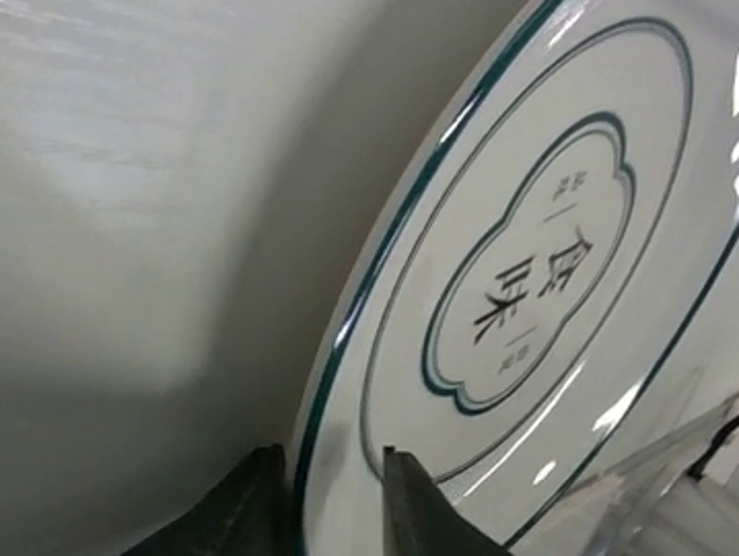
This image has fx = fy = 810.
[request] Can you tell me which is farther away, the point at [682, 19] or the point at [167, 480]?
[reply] point at [682, 19]
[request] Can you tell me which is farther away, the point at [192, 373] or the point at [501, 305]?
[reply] point at [501, 305]
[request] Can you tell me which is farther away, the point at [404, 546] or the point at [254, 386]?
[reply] point at [254, 386]
